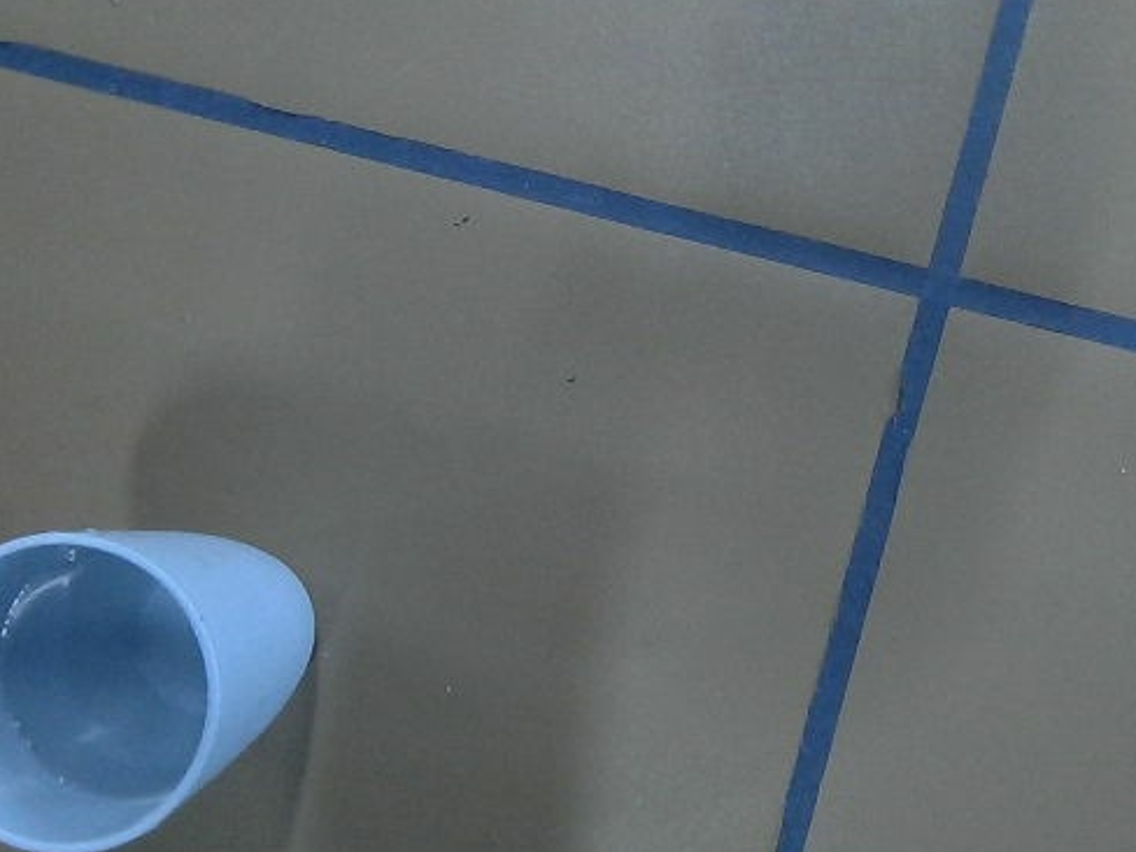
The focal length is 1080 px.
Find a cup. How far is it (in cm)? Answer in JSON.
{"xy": [96, 669], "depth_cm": 33.2}
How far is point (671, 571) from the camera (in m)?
0.359
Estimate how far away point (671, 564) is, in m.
0.359
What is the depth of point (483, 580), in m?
0.362
